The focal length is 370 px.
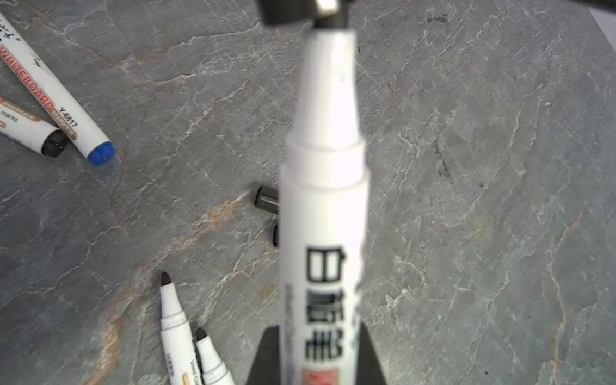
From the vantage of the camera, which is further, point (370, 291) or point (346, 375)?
point (370, 291)

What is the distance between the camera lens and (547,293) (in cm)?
30.8

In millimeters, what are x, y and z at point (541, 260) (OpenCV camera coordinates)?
(192, 50, 313)

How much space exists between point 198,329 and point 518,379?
227mm

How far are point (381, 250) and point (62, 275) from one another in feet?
0.602

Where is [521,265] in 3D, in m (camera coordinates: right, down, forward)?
(0.169, 0.052, 0.303)

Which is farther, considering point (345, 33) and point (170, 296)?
point (170, 296)

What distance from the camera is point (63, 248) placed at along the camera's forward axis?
0.613ft

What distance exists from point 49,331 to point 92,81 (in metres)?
0.122

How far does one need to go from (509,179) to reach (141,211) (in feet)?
0.948

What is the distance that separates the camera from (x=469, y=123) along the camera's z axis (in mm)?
315

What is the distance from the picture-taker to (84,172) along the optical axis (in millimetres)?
196

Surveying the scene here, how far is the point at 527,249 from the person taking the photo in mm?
310

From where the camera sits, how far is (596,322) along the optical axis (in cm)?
32.3

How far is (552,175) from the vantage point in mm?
342

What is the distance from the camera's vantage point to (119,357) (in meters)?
0.188

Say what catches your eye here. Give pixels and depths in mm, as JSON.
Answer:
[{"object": "uncapped pen", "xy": [323, 181], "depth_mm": 52}]

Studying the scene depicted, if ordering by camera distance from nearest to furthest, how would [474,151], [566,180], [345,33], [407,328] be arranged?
[345,33] < [407,328] < [474,151] < [566,180]
